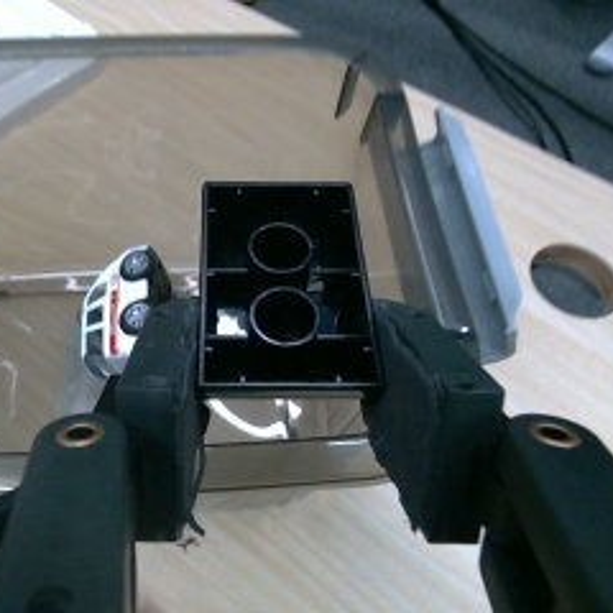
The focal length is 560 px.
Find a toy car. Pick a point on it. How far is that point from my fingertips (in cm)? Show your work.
Where the fingertips would meet: pixel (280, 338), depth ~ 11.2 cm
Toy car: pixel (131, 287), depth ~ 24.7 cm
Forward = object depth - fingertip depth = 24.7 - 11.2 = 13.5 cm
Right of the fingertips ~ -5.5 cm
Down from the fingertips ~ -1.5 cm
Total distance = sqrt(forward**2 + right**2 + down**2) = sqrt(13.5**2 + (-5.5)**2 + (-1.5)**2) = 14.7 cm
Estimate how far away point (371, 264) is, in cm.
19.6
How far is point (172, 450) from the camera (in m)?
0.071
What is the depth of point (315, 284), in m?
0.101
